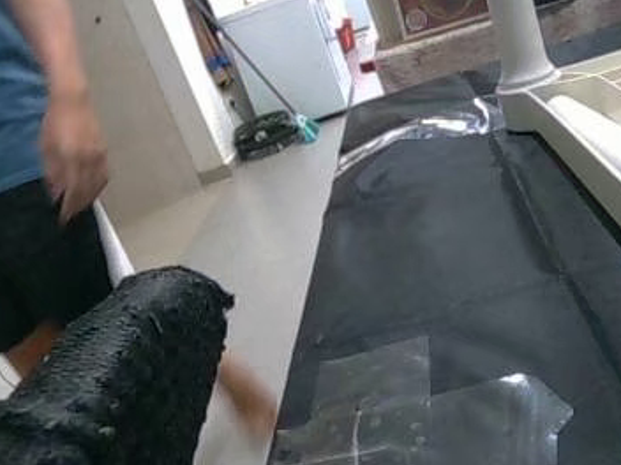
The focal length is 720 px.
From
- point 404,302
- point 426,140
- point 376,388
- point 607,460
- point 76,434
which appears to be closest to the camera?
point 76,434

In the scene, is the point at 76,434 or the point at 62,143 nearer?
the point at 76,434

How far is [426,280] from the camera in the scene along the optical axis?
385 mm

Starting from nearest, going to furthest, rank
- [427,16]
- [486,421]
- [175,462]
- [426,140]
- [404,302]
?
[175,462], [486,421], [404,302], [426,140], [427,16]

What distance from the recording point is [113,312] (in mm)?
82

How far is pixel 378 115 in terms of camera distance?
30.11 inches

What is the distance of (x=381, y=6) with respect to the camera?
3.935 ft

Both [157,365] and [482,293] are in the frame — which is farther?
[482,293]

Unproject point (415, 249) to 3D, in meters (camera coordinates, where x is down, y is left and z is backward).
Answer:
(0.010, -0.063, -0.425)

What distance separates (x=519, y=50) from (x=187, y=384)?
1.755 ft

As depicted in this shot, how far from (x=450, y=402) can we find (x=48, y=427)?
23.8cm

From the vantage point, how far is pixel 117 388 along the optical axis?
0.072m

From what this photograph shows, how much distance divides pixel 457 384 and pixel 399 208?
22.0 cm

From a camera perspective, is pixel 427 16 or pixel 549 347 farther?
pixel 427 16

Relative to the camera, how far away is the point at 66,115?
1.012m

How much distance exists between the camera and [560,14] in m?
1.106

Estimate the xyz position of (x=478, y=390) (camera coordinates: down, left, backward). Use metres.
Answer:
(0.063, -0.067, -0.283)

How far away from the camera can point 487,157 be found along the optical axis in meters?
0.531

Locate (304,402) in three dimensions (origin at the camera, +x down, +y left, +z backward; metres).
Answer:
(0.075, 0.002, -0.323)

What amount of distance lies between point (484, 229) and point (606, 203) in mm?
72

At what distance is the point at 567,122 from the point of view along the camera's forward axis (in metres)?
0.465

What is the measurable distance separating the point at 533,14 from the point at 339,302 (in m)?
0.313

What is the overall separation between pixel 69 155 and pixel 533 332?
83.1cm
